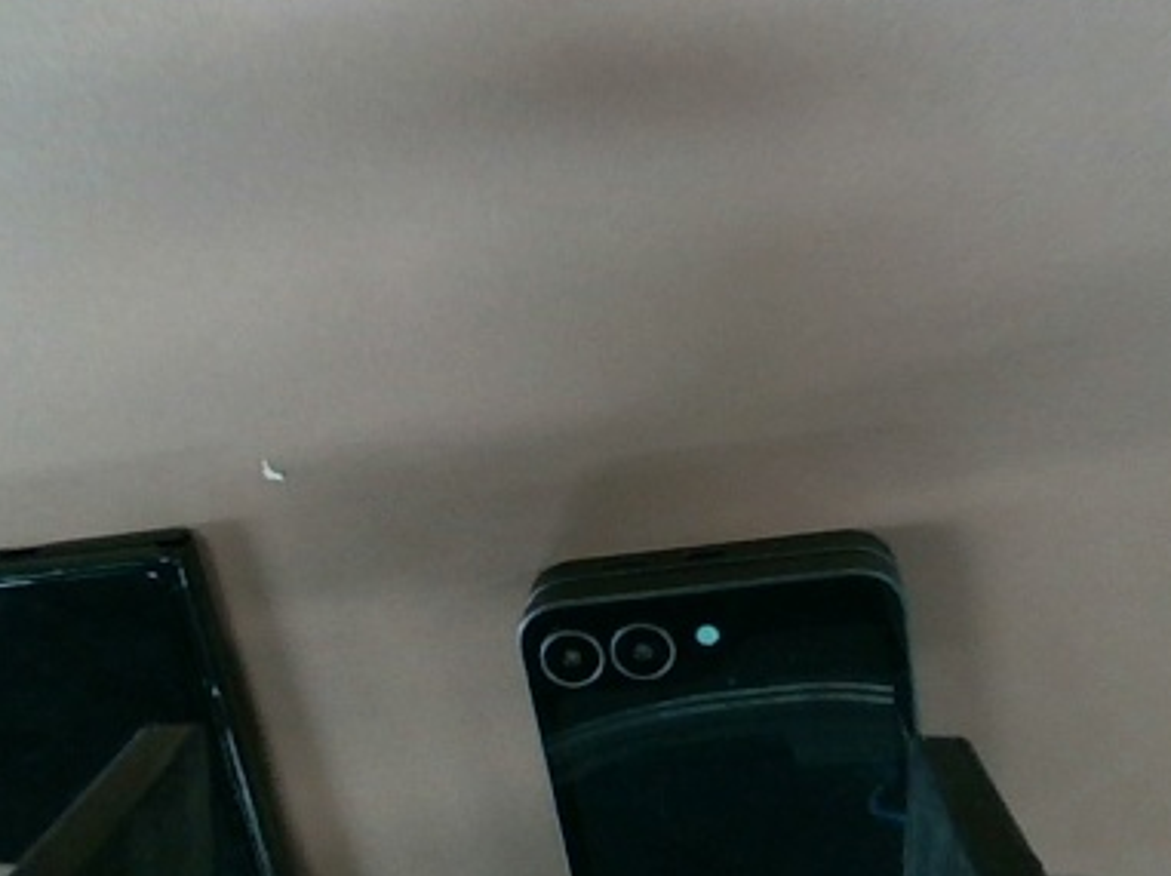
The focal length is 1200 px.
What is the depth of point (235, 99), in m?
0.205
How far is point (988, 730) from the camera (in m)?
0.236
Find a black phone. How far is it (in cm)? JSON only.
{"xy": [726, 683], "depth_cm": 21.9}
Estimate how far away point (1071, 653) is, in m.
0.229
